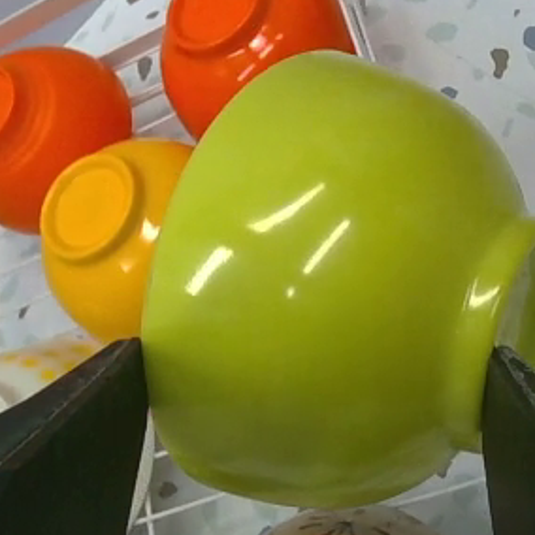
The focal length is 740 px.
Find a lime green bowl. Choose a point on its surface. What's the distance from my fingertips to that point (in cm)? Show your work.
Where the fingertips would meet: at (314, 363), depth ≈ 14.8 cm
Lime green bowl: at (349, 253), depth ≈ 12.9 cm
Forward = object depth - fingertip depth = 12.9 - 14.8 = -1.9 cm
Right of the fingertips ≈ 0.7 cm
Down from the fingertips ≈ -2.2 cm
Distance = sqrt(forward^2 + right^2 + down^2) = sqrt((-1.9)^2 + 0.7^2 + (-2.2)^2) = 3.0 cm
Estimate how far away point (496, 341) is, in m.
0.14
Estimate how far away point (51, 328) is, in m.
0.45
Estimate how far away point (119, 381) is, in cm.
12.4
